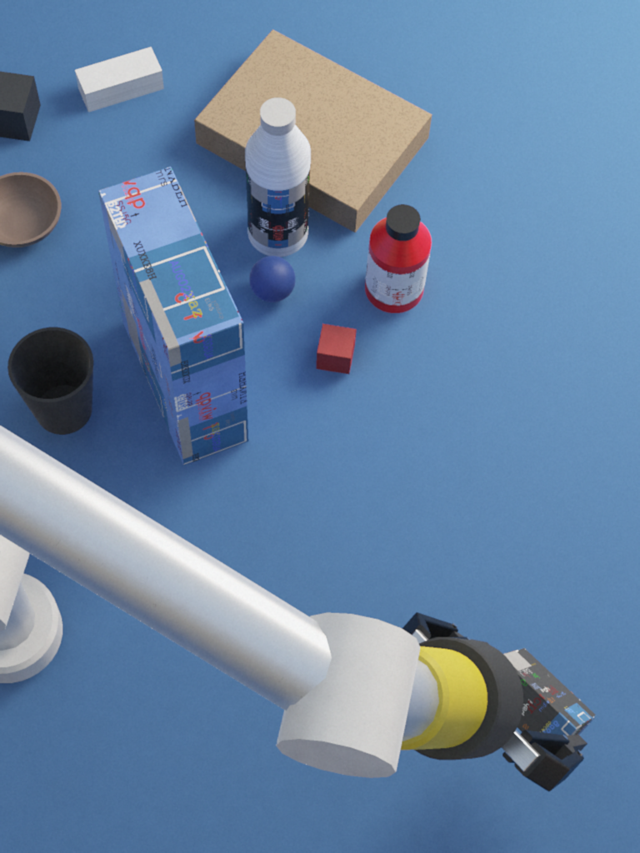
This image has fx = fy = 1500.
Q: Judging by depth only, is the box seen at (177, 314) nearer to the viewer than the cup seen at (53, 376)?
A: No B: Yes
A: B
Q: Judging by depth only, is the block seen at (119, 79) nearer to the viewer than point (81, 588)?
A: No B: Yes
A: A
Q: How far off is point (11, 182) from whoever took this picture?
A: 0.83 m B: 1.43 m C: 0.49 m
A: B
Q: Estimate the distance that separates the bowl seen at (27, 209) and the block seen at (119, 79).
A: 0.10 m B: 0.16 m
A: B
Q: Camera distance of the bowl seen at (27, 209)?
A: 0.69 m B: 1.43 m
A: B
